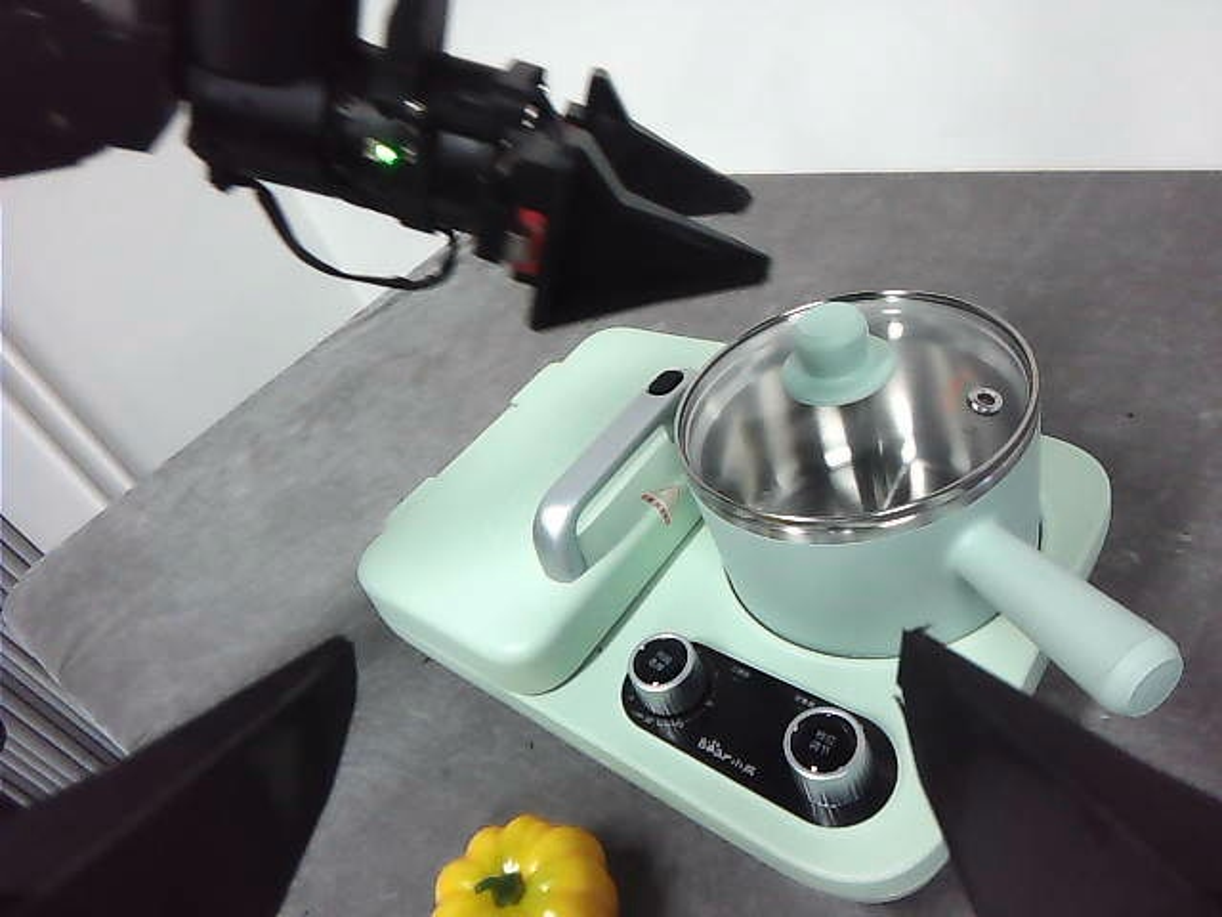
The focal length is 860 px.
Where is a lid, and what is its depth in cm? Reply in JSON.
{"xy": [860, 415], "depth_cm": 36.3}
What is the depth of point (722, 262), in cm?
31.8
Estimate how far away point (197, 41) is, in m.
0.288
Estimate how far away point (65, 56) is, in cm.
27.6
